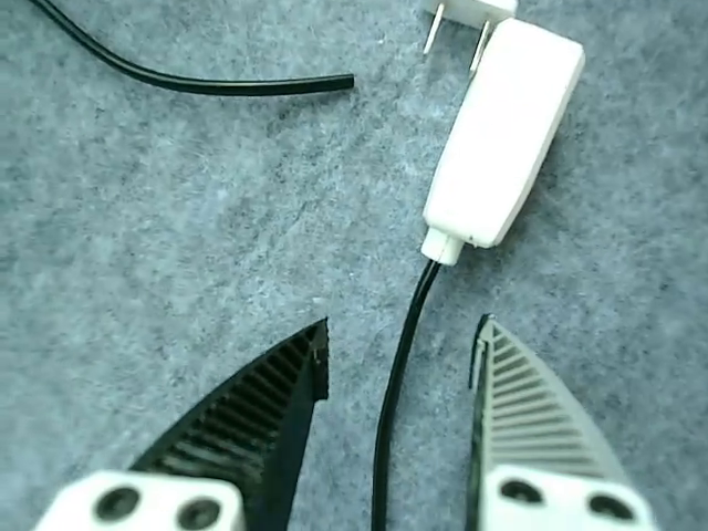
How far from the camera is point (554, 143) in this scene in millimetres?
139

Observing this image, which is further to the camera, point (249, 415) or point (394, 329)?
point (394, 329)

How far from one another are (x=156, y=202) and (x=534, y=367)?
4.38 inches

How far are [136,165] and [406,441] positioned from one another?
114 millimetres

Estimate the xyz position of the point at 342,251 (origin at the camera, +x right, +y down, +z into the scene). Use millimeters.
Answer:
(-3, -4, 145)

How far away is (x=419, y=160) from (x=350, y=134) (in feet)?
0.069

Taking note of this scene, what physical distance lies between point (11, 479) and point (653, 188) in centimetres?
21.3

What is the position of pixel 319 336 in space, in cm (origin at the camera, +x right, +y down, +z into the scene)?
(-0.9, 1.7, 12.4)

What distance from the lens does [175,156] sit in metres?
0.144

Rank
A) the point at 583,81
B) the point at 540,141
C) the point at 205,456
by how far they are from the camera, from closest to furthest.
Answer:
the point at 205,456, the point at 540,141, the point at 583,81

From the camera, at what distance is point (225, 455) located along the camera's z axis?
86mm

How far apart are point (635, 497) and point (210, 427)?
7.0 centimetres

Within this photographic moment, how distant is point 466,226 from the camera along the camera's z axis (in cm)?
11.8

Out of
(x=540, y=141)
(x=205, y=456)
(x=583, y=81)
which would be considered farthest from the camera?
(x=583, y=81)

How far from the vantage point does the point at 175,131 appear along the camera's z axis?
14.3 cm

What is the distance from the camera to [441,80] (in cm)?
13.8

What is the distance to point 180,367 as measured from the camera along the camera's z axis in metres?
0.152

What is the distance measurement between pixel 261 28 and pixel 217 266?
0.223 feet

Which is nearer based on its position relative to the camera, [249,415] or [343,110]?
[249,415]

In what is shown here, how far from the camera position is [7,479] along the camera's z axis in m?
0.159

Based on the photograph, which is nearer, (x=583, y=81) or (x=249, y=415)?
(x=249, y=415)

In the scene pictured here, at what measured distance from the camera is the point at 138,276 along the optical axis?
0.149m

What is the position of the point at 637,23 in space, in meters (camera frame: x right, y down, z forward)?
(0.076, -0.065, 0.134)
